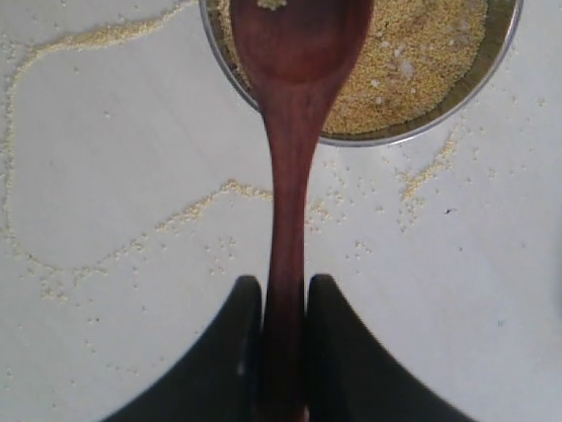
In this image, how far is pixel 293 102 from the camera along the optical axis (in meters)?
0.108

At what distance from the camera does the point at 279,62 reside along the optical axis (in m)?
0.108

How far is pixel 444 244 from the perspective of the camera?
28.8 centimetres

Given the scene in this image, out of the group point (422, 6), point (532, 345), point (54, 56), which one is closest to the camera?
point (422, 6)

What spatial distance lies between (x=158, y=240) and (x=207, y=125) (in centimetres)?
7.5

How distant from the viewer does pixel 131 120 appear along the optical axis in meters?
0.278

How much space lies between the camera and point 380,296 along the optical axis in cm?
29.5

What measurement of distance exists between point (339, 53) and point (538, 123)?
0.211 meters

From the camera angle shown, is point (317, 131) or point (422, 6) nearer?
point (317, 131)

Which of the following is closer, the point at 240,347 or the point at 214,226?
the point at 240,347

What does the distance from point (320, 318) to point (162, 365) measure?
0.235 meters

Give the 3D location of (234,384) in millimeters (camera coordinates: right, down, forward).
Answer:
(-7, 26, 75)

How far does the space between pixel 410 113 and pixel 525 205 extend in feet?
0.352

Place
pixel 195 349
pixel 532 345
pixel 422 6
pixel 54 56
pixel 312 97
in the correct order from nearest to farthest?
1. pixel 195 349
2. pixel 312 97
3. pixel 422 6
4. pixel 54 56
5. pixel 532 345

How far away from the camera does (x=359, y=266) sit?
29.1cm

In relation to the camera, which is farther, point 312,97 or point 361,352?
point 312,97

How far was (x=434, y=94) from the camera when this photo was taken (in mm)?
224

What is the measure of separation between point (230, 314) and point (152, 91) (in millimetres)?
207

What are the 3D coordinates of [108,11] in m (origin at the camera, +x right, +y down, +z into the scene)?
(-0.095, -0.110, 0.266)

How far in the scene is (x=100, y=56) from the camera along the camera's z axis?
27.1 centimetres

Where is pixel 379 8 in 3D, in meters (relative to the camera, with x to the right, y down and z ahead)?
(0.047, -0.096, 0.227)

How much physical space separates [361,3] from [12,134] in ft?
0.793

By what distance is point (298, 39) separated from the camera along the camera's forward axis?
10.8 centimetres
